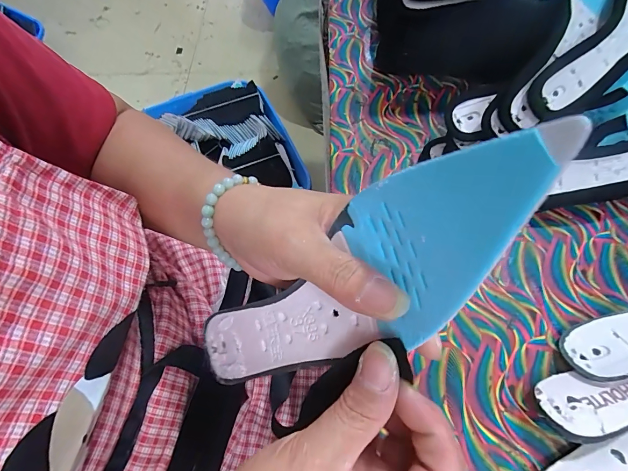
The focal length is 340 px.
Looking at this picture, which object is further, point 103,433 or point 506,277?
point 506,277

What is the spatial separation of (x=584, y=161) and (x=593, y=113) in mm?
93

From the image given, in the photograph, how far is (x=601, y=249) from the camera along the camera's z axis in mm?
318

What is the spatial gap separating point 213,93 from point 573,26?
41.78 inches

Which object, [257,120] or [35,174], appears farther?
[257,120]

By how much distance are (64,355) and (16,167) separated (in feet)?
0.338

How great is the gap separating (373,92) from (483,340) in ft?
1.008

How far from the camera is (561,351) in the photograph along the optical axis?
0.277 m

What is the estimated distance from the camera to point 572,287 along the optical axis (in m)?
0.306

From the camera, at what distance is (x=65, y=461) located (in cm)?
18.1

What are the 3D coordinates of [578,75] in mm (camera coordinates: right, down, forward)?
(232, -141, 296)

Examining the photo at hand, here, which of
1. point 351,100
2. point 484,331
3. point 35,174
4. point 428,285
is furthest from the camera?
point 351,100

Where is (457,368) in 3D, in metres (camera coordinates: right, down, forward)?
(0.120, 0.110, 0.281)

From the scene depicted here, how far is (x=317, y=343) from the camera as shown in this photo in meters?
0.183

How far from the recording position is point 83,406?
0.623 ft

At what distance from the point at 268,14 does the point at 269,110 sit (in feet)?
2.883

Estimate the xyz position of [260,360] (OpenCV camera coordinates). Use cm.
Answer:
(-3.3, 7.6, 20.6)

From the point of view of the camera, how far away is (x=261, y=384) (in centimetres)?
34.6

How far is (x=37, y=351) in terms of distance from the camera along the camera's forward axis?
6.33 inches

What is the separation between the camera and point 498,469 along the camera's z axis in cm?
25.0

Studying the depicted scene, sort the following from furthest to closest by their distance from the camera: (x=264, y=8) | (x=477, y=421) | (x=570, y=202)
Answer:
1. (x=264, y=8)
2. (x=570, y=202)
3. (x=477, y=421)

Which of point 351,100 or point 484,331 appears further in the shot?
point 351,100

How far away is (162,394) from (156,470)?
59 millimetres
